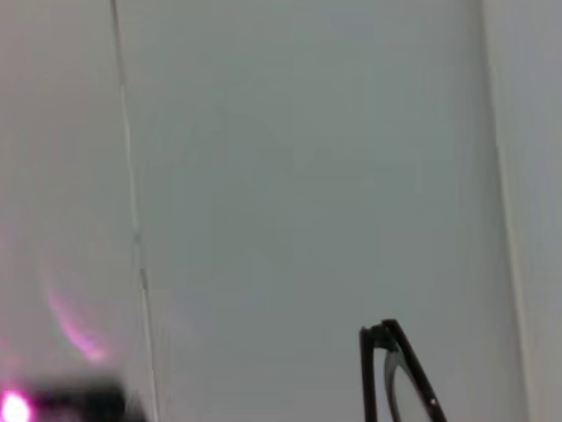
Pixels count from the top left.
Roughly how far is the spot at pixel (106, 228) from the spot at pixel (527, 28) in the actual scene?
Roughly 47.2 cm.
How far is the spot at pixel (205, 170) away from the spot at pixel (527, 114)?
Roughly 34.1 cm.
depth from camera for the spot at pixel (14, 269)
Roughly 76.2 cm.
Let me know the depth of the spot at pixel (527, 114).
Roughly 79.6 cm.
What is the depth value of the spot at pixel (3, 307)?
Roughly 75.7 cm.
